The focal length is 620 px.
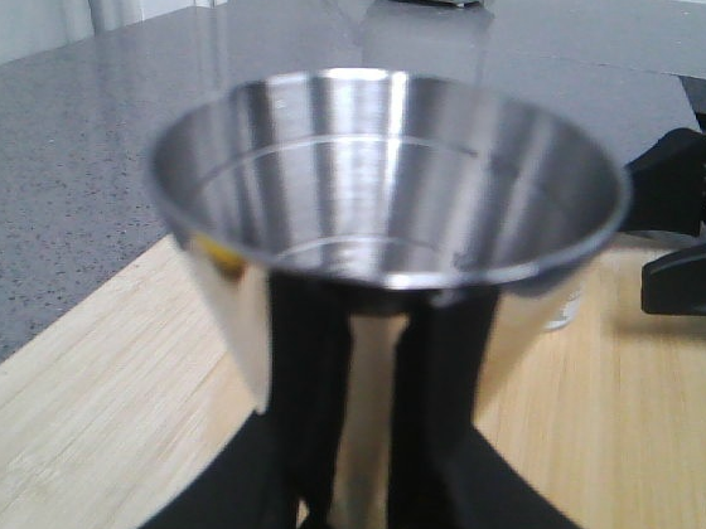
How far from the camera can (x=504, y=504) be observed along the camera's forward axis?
0.068 meters

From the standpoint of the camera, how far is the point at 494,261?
10.5 centimetres

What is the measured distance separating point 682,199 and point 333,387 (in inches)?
11.79

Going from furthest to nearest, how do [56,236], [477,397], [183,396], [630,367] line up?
[56,236] → [630,367] → [183,396] → [477,397]

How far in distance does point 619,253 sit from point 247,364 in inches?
11.78

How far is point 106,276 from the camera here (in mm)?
315

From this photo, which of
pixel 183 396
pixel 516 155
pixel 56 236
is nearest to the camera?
pixel 516 155

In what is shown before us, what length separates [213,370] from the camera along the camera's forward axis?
9.44 inches

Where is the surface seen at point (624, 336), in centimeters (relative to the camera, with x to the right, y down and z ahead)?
(11.7, 3.1, 27.0)

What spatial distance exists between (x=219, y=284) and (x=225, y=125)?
0.040m

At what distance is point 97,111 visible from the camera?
50.1cm

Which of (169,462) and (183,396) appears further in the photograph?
(183,396)

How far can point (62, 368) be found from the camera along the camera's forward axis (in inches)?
9.30

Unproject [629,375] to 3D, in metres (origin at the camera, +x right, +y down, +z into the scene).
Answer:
(0.109, 0.044, 0.249)

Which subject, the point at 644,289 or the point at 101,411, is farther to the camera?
the point at 644,289

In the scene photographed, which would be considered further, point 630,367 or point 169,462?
point 630,367

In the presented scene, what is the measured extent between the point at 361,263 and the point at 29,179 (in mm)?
348

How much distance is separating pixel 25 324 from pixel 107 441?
3.97 inches

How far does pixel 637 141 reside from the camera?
1.715ft

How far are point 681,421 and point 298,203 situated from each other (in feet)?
0.621

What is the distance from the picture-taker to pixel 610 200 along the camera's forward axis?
0.078 meters

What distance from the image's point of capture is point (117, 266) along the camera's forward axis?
0.323 m

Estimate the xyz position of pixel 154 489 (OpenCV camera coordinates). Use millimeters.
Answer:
(-61, 69, 197)
